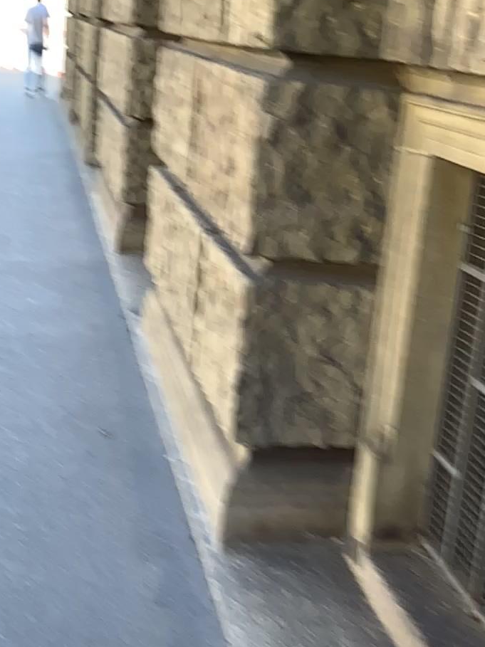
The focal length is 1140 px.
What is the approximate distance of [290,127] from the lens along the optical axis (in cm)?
280

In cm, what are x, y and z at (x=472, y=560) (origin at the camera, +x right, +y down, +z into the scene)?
(53, 55, 263)

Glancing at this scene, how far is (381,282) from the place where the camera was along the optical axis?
2900mm

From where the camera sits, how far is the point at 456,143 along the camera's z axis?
8.17 feet

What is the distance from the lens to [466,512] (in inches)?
105

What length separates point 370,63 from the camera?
278cm

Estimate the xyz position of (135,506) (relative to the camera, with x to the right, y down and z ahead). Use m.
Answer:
(-0.31, 0.53, 3.33)

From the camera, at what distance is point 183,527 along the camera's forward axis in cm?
322

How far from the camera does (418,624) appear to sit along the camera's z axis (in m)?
2.59

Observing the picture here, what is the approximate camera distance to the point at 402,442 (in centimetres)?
300

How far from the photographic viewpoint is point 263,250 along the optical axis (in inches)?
115

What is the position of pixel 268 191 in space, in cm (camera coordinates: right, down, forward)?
(7, -33, 287)
